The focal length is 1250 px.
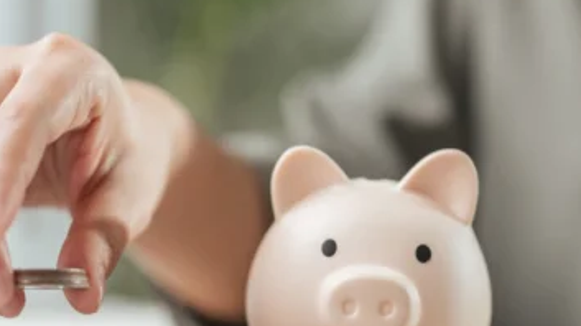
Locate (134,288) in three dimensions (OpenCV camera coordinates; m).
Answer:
(-0.23, 0.19, 1.84)

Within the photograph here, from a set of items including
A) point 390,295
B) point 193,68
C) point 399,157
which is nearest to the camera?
point 390,295

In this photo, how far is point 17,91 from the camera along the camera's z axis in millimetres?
551

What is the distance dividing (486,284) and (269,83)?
136 centimetres

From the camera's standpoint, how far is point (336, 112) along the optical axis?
3.53 ft

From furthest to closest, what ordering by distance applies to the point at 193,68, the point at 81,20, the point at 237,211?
the point at 193,68, the point at 81,20, the point at 237,211

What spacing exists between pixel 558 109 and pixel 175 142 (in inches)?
17.9

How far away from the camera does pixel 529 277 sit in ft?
3.67

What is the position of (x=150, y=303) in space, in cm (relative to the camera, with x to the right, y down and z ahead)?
(-20, 20, 175)

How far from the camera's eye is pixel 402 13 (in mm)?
1170

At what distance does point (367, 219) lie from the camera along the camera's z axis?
503 mm

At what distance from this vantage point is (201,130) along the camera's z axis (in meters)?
0.85

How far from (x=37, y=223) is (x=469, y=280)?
45.0 inches

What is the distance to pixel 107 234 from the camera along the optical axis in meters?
0.60

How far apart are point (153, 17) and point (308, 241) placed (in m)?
1.41

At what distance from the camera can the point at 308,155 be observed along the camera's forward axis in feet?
1.80

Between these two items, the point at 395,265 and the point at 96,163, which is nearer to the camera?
the point at 395,265

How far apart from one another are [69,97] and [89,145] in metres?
0.05

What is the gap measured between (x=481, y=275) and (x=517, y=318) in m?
0.62

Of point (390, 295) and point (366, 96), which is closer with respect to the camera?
point (390, 295)

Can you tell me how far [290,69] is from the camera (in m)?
1.87

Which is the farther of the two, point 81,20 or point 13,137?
point 81,20

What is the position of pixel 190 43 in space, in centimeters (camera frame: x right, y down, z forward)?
(-15, -18, 188)
